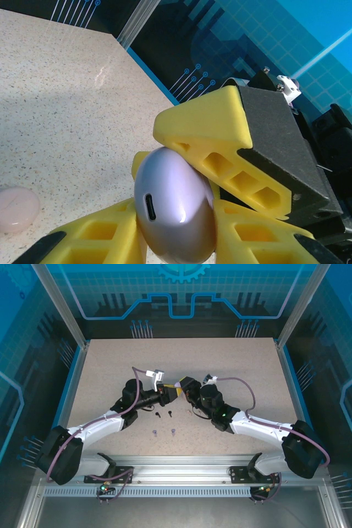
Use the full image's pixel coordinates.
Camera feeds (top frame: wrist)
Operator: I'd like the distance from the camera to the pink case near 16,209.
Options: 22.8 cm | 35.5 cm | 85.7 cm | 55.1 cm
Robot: 22.8 cm
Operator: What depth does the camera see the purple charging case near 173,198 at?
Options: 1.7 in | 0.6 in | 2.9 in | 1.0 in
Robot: 2.9 in
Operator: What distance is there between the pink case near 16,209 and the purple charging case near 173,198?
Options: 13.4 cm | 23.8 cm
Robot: 23.8 cm
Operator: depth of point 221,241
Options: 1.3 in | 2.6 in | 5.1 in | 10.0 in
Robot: 2.6 in
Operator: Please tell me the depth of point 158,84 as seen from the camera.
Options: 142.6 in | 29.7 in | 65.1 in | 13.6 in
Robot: 29.7 in
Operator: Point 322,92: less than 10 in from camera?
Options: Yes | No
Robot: No
